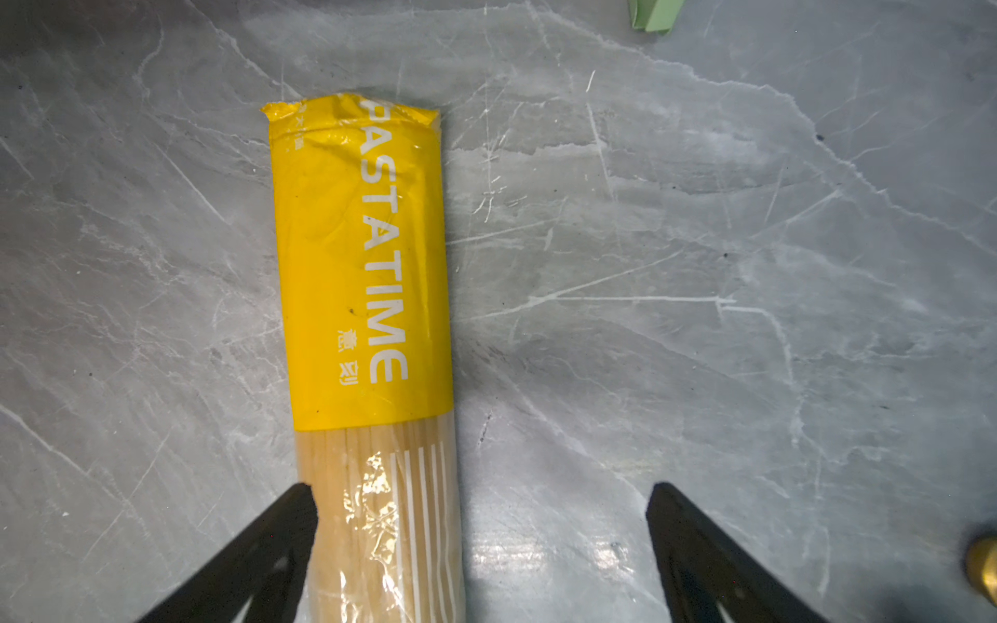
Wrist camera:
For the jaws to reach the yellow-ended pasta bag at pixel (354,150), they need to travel 6 cm left, 7 cm up and 11 cm forward.
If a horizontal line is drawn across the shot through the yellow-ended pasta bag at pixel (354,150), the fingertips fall below it.
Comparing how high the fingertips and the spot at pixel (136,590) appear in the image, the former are higher.
